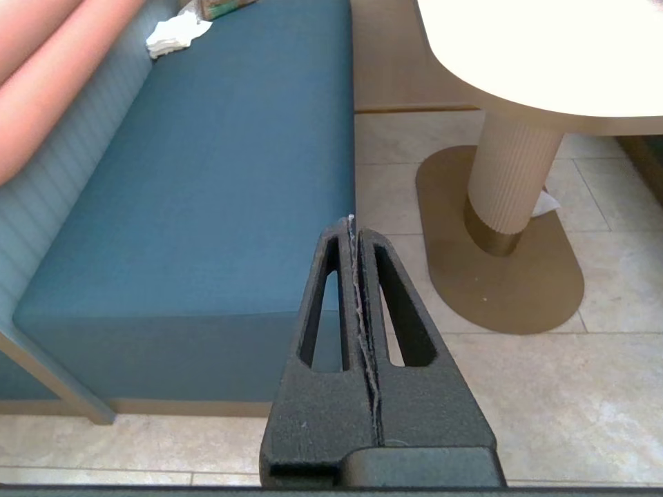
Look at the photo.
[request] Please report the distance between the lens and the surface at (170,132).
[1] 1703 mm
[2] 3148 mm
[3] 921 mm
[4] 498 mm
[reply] 3
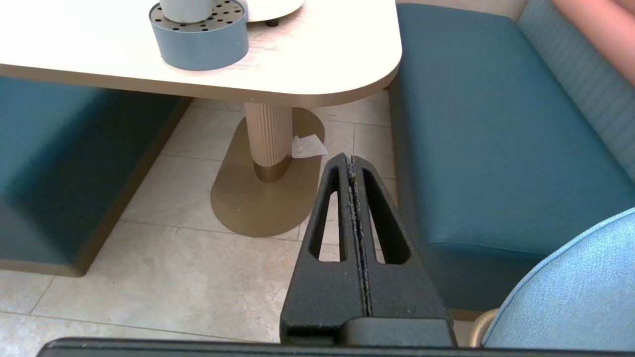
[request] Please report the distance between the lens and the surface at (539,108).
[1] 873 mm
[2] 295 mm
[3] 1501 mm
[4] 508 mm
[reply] 1
